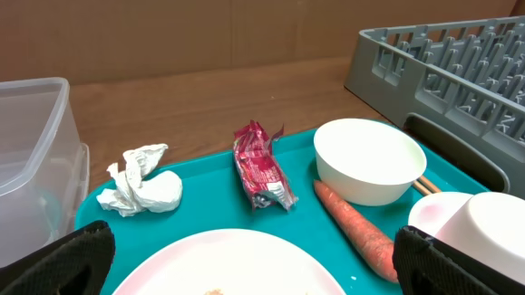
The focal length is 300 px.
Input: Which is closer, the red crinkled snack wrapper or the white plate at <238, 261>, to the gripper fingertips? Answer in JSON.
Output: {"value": "white plate"}
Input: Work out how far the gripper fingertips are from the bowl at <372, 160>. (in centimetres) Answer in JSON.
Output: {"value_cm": 29.5}
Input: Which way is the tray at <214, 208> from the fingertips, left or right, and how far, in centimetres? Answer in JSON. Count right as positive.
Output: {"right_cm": -4.2}
